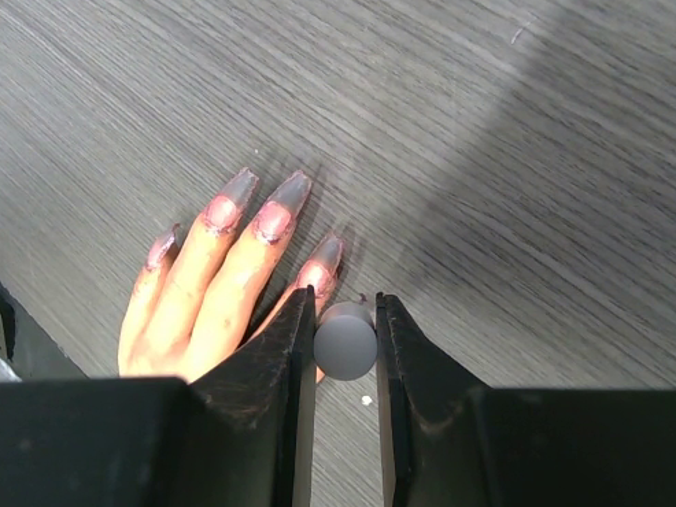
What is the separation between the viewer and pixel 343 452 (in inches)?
8.62

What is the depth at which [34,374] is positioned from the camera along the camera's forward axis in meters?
0.425

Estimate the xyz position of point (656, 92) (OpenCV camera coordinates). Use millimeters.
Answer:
(62, -31, 101)

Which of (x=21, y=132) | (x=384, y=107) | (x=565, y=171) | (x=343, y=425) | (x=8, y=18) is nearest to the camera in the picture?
(x=565, y=171)

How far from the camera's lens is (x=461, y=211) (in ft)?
0.454

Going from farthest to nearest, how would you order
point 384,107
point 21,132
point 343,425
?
point 21,132, point 343,425, point 384,107

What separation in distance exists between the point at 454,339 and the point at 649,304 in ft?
0.181

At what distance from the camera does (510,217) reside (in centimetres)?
13.1

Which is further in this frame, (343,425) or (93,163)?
(93,163)

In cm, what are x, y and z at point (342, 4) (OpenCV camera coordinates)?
(0.1, -6.3, 13.4)

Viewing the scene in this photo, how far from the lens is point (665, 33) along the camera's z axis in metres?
0.096

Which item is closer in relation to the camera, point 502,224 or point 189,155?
point 502,224

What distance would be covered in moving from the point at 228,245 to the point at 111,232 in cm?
10.8

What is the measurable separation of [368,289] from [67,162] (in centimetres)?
17.0

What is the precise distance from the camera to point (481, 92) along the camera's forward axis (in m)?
0.122

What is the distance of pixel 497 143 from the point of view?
124 mm

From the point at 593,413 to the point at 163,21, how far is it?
18.2cm

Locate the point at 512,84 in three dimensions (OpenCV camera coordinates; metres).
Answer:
(0.039, -0.038, 0.117)

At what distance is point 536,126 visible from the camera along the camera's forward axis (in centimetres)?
11.7

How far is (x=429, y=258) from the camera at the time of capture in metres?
0.151

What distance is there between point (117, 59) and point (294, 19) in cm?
8.9

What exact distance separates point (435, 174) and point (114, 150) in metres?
0.149
